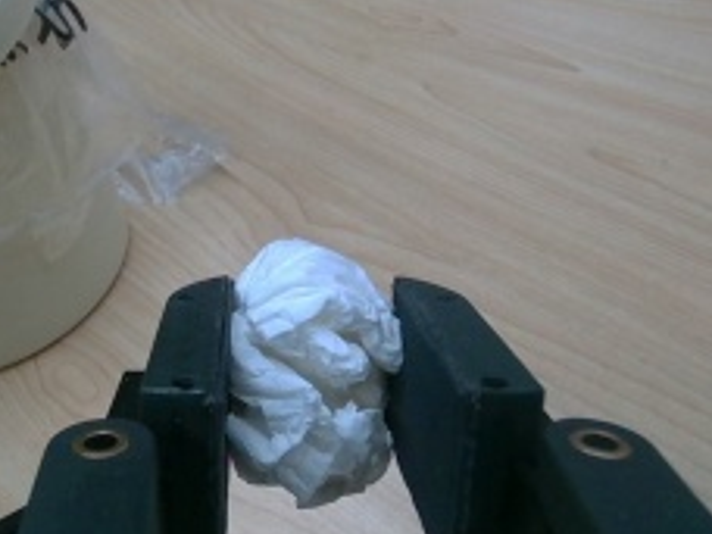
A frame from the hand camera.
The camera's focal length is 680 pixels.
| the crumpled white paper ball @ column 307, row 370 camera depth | 91 mm |
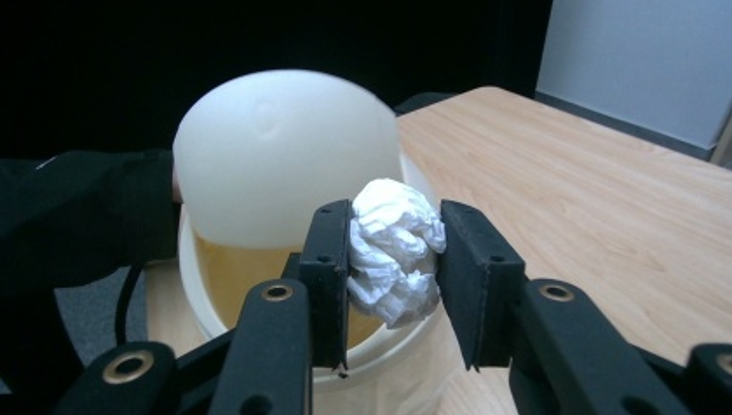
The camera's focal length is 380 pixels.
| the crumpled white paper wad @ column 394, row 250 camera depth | 92 mm |
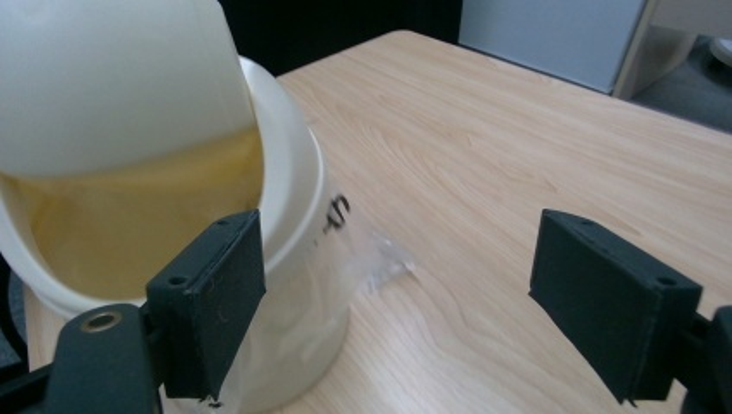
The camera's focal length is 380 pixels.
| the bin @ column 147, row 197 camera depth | 214 mm |
